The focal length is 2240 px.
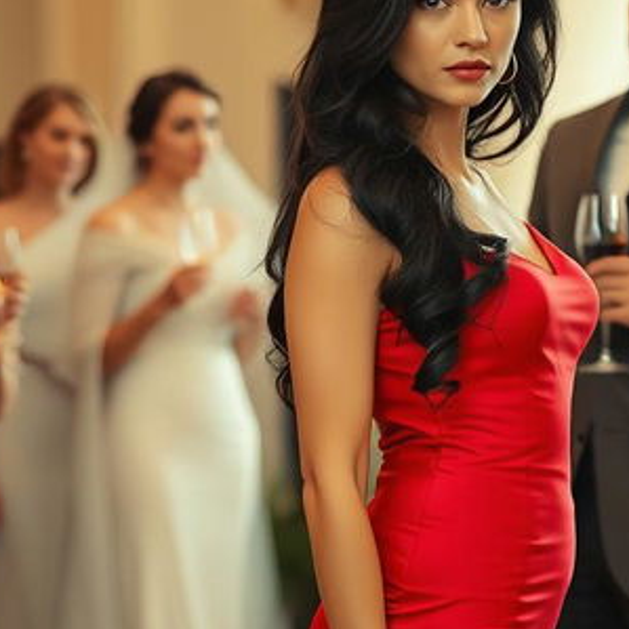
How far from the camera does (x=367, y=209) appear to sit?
2.21 m

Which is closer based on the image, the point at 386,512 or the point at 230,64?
the point at 386,512

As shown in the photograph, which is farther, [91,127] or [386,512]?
[91,127]

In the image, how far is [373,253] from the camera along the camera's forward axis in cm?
221

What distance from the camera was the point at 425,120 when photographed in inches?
92.8

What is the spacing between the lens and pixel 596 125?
3592 millimetres

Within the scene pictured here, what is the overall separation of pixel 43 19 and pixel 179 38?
0.66 m

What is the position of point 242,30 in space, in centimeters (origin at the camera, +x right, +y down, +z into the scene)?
(-27, -108, 853)

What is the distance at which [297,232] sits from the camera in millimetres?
2242

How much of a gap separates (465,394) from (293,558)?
4655 millimetres

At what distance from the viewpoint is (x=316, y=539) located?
86.1 inches

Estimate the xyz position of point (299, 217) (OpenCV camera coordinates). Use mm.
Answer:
(-15, -97, 2246)

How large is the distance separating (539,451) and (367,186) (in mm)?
337

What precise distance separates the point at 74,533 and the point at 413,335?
386 centimetres

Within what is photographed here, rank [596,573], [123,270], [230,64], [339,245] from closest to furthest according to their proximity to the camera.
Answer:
[339,245]
[596,573]
[123,270]
[230,64]

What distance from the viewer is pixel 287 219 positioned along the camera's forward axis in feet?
7.60

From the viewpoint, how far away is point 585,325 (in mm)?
2402

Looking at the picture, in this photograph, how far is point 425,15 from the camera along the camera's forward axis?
2.28 m

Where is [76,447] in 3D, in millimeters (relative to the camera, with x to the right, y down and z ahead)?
(-632, 353, 5978)

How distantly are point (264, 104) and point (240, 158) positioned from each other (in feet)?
0.74

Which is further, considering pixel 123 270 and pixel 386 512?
pixel 123 270

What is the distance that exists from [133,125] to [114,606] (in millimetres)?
1275

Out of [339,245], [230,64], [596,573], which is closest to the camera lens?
[339,245]
